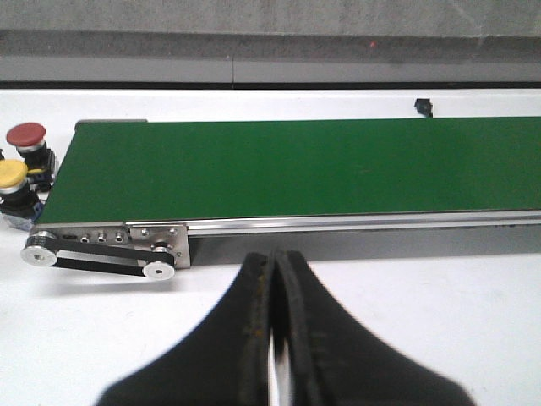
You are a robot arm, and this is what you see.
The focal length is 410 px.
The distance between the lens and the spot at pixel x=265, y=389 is 6.6 centimeters.
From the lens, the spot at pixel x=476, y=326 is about 38.6 centimeters away.
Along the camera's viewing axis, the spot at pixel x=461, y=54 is 63.6 centimeters out.
